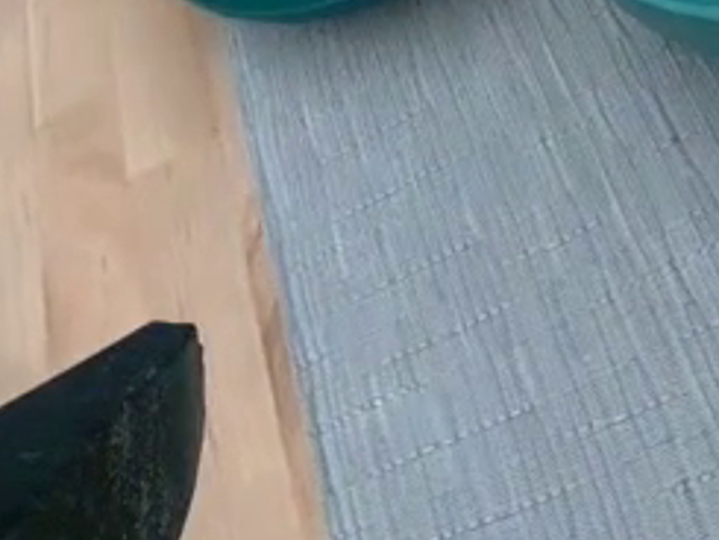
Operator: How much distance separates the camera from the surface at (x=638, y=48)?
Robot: 11.5 inches.
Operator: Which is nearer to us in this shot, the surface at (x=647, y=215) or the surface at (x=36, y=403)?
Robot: The surface at (x=36, y=403).
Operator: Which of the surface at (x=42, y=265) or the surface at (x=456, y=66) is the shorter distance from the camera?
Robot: The surface at (x=456, y=66).
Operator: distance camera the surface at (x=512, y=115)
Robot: 12.0 inches.
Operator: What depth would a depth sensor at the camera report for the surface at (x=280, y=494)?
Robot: 11.8 inches.
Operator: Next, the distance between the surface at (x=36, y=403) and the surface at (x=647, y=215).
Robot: 8.8 inches.
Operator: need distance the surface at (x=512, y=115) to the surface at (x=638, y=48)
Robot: 1.8 inches.
